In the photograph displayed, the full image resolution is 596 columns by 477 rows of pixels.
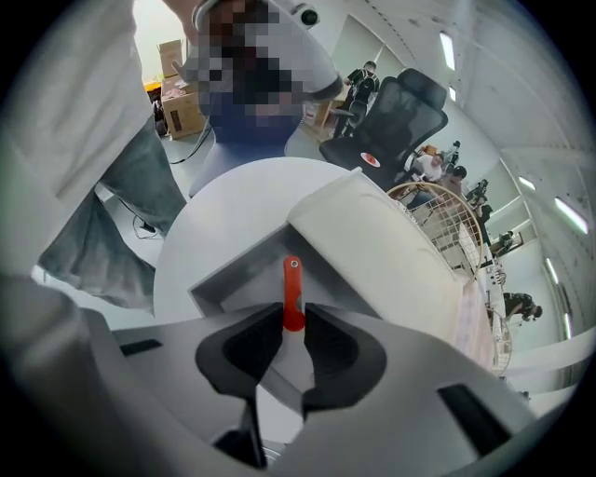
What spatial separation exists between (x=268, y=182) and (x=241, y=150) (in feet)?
1.600

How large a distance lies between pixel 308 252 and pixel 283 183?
0.142m

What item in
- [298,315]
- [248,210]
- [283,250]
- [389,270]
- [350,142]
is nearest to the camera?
[298,315]

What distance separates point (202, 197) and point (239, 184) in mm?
65

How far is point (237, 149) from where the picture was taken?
56.7cm

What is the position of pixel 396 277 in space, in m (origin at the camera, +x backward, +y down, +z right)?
(-0.118, 0.042, 0.098)

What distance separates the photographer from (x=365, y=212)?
0.491ft

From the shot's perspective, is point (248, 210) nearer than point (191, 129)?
Yes

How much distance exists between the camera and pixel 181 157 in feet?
3.618

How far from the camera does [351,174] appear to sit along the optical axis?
170 millimetres

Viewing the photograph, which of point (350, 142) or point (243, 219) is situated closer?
point (243, 219)

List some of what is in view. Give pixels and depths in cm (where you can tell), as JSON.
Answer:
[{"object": "red utility knife", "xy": [292, 294], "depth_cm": 10.3}, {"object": "open grey box", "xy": [244, 270]}, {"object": "round white worktop", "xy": [219, 200], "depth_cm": 20.1}, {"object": "white lid", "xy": [383, 247], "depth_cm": 13.2}]

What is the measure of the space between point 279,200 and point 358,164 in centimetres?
75.5

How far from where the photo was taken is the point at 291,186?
25.0 cm

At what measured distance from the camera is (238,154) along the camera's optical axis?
556mm

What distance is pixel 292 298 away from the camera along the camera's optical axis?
102 mm

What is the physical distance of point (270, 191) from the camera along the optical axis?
23.3 centimetres

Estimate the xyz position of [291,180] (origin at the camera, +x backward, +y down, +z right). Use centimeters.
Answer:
(-25.8, -10.5, -1.0)
